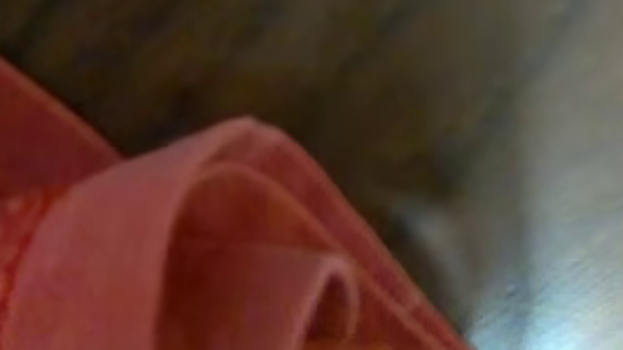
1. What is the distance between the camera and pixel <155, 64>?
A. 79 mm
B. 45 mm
A
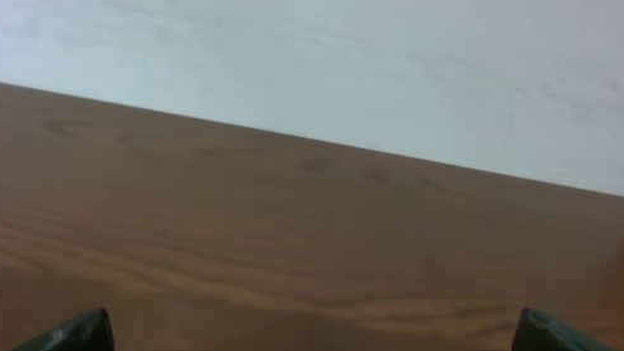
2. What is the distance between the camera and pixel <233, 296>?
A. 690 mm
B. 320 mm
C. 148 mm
B
